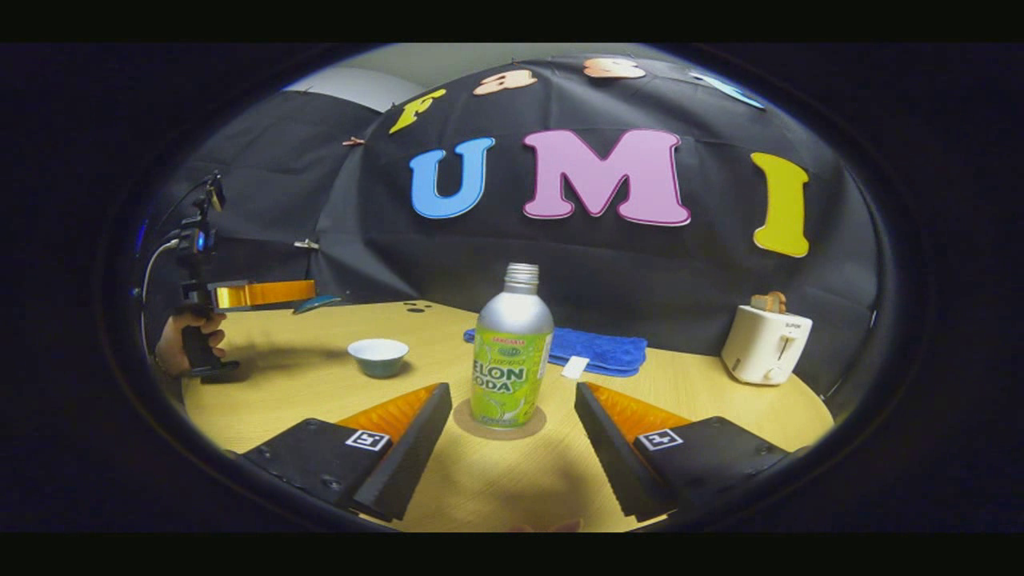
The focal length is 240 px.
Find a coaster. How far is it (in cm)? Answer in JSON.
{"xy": [470, 426], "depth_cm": 20.5}
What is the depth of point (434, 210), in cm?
64.4
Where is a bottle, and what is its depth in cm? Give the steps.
Position in the image: (514, 321)
Opposite edges: (474, 339), (549, 352)
Apparent size = sqrt((549 - 474)**2 + (352 - 339)**2) = 76 px
True size ~ 6.3 cm
Distance = focal length * true size / apparent size = 240 * 6.3 / 76 = 19.9 cm
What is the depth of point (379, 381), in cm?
26.4
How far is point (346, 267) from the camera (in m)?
0.718
